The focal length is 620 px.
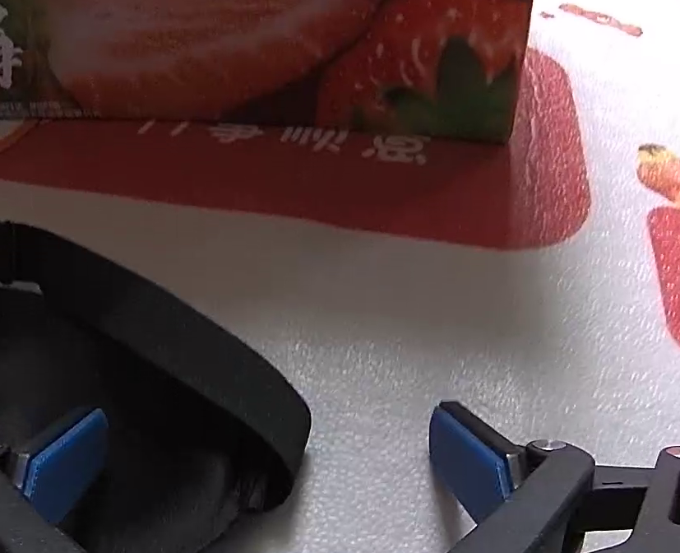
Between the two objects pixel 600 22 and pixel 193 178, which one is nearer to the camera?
pixel 193 178

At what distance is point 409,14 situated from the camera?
0.22 meters

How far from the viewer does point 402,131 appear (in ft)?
0.85

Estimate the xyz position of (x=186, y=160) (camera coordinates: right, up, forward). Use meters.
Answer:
(-0.065, 0.049, 0.252)

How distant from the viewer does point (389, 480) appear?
15.5 centimetres

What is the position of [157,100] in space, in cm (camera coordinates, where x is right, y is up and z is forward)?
(-8.2, 8.0, 26.3)

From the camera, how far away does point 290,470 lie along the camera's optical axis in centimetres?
14.4

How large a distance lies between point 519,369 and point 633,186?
113 mm

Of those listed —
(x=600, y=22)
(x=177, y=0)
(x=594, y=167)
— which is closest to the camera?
(x=177, y=0)

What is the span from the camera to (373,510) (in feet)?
0.49

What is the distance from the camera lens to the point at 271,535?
0.14m

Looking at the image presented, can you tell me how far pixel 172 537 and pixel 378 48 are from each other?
0.19 metres

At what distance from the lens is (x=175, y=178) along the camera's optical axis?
0.24 metres

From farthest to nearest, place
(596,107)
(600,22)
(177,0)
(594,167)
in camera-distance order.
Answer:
1. (600,22)
2. (596,107)
3. (594,167)
4. (177,0)

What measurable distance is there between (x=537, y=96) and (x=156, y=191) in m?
0.19

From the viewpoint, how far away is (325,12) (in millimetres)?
222

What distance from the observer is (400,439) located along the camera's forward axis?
164 millimetres

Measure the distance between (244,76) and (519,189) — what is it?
0.404 feet

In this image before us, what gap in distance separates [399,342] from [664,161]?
0.16 metres

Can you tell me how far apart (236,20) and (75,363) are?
14.8 centimetres

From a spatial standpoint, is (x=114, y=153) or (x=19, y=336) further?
(x=114, y=153)

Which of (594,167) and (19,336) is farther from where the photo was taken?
(594,167)

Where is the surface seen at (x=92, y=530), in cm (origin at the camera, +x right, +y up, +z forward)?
(-5.9, -6.3, 13.2)
